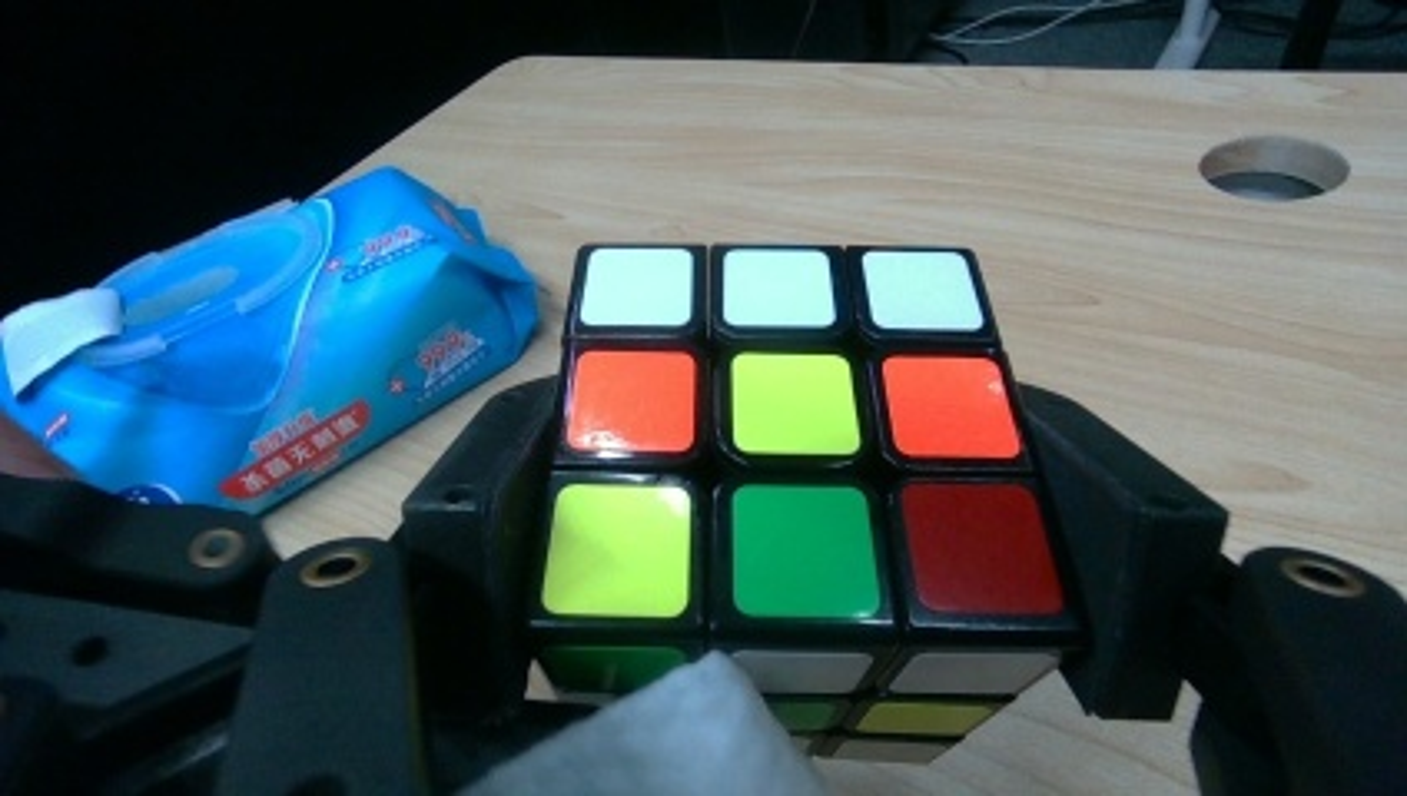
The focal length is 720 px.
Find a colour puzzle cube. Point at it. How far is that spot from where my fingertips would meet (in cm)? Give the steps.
Where the fingertips would meet: pixel (758, 452), depth ≈ 11.2 cm
Colour puzzle cube: pixel (798, 519), depth ≈ 6.9 cm
Forward = object depth − fingertip depth = 6.9 − 11.2 = -4.3 cm
Right of the fingertips ≈ 0.0 cm
Down from the fingertips ≈ 0.3 cm
Distance = √(forward² + right² + down²) = √((-4.3)² + 0.0² + 0.3²) = 4.3 cm
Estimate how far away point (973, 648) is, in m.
0.064
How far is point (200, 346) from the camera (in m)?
0.267
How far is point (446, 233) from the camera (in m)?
0.298
